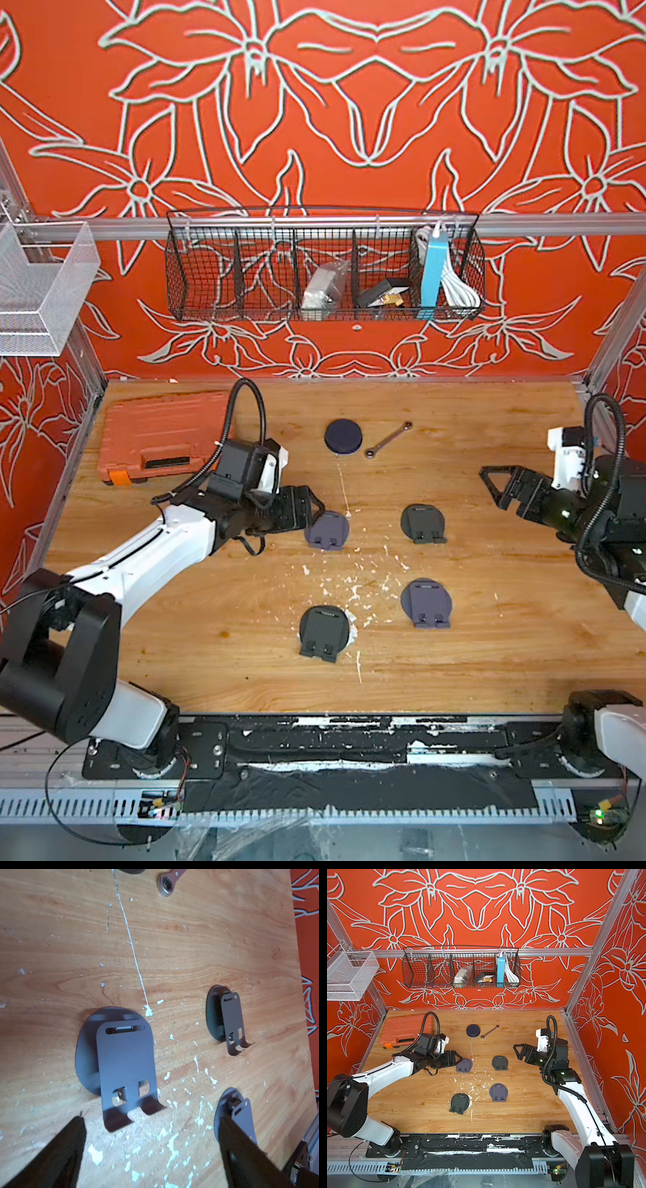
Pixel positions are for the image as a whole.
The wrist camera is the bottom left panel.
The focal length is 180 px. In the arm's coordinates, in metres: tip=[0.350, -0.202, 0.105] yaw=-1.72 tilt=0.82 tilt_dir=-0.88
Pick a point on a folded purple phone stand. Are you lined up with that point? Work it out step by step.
Folded purple phone stand: pixel (124, 1062)
Where the gripper would land, going straight down: (104, 1095)
Gap right in the image ≈ 0.019 m
Gap up in the image ≈ 0.024 m
Image right, in the arm's axes = (cos(yaw), sin(yaw)) = (cos(-1.72), sin(-1.72)) = (-0.149, -0.989)
Image up, in the arm's axes = (-sin(yaw), cos(yaw)) = (0.989, -0.149)
Move = gap right × image right + gap up × image up = 0.019 × (-0.149, -0.989) + 0.024 × (0.989, -0.149) = (0.021, -0.022) m
Goal = tip + move = (0.350, -0.202) + (0.021, -0.022) = (0.371, -0.224) m
Length of the move = √(0.021² + (-0.022)²) = 0.030 m
Lined up (within 0.02 m)? 0.030 ≥ 0.02, so no
